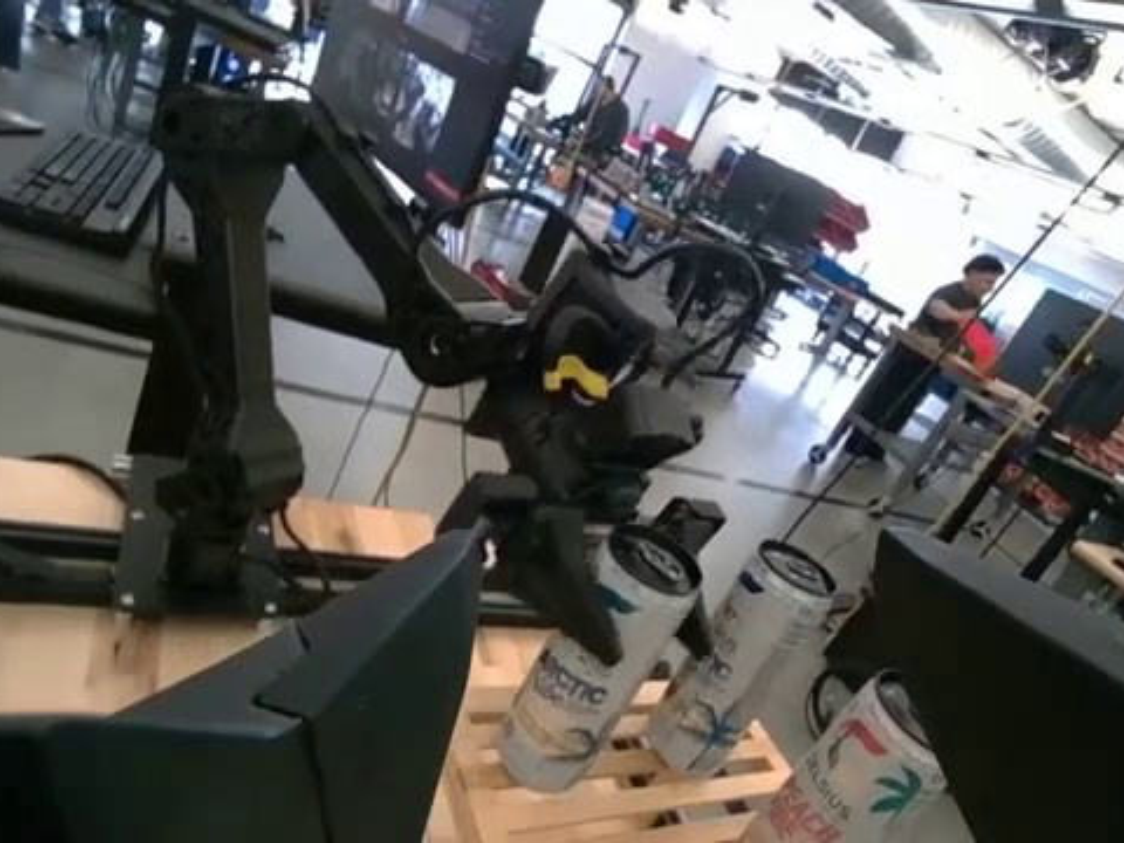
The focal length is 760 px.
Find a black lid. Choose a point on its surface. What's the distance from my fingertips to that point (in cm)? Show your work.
Where the fingertips would meet: at (687, 553), depth ≈ 10.9 cm
Black lid: at (794, 565), depth ≈ 46.1 cm
Ahead = object depth - fingertip depth = 46.1 - 10.9 = 35.2 cm
Right of the fingertips ≈ 10.0 cm
Down from the fingertips ≈ 6.7 cm
Straight-line distance = √(ahead² + right² + down²) = √(35.2² + 10.0² + 6.7²) = 37.2 cm
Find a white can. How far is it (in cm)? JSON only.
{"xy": [862, 785], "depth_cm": 37.0}
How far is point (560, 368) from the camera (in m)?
0.446
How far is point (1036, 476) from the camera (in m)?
2.755
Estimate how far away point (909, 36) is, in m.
4.630
